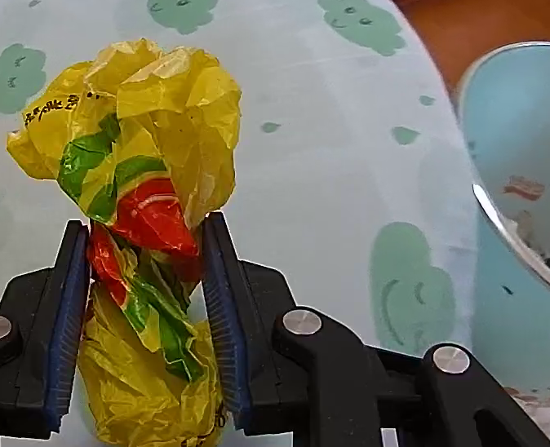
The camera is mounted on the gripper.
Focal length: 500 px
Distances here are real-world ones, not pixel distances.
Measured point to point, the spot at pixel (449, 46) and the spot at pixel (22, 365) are 148.9 centimeters apart.
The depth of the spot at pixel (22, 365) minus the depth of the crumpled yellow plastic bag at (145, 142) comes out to -3.0 centimeters.
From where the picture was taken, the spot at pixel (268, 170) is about 21.4 centimeters away.
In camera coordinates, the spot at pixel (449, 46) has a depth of 135.3 centimeters.
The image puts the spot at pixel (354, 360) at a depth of 7.7 centimeters.
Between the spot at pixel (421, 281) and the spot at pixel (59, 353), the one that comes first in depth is the spot at pixel (59, 353).
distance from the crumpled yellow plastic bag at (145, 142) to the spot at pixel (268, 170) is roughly 11.7 centimeters
